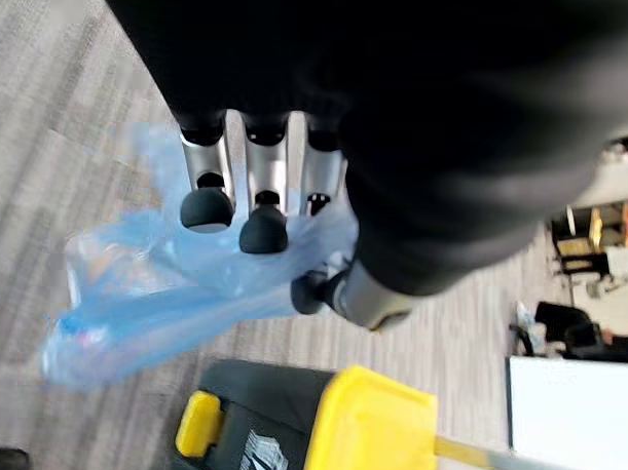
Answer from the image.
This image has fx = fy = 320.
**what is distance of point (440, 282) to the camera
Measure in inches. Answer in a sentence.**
As far as I can tell, point (440, 282) is 3.1 in from the camera.

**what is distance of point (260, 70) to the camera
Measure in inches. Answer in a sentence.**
As far as I can tell, point (260, 70) is 3.0 in from the camera.

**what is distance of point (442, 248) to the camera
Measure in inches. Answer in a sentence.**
As far as I can tell, point (442, 248) is 2.6 in from the camera.

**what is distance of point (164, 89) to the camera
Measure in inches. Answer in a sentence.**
As far as I can tell, point (164, 89) is 3.8 in from the camera.

